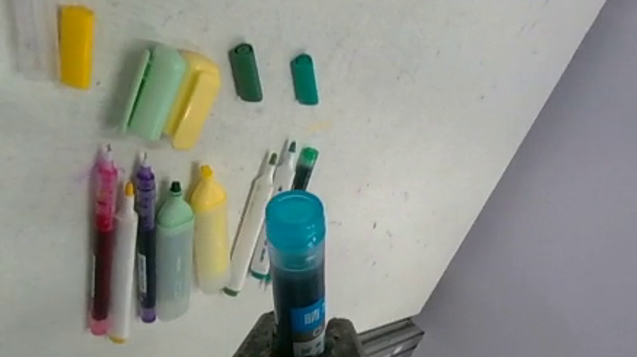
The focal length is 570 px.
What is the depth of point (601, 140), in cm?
71.9
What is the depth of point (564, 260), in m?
0.759
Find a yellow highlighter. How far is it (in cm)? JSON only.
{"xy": [198, 91], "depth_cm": 27.1}
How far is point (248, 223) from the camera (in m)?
0.385
